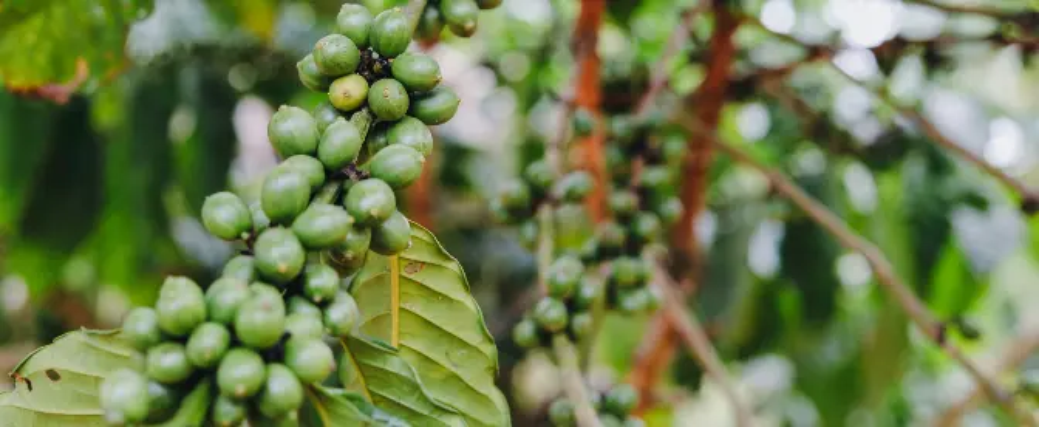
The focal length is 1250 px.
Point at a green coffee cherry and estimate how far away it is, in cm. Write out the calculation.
Location: (322, 226)
Edge pixels: (294, 232), (353, 218)
Size in the image = √((353 − 294)² + (232 − 218)²) = 61 px
Real size ≈ 1.5 cm
Depth = focal length × real size ÷ size in the image = 1250 × 1.5 ÷ 61 = 30.7 cm
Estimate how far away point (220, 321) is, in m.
0.302
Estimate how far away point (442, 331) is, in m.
0.365
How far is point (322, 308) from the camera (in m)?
0.318
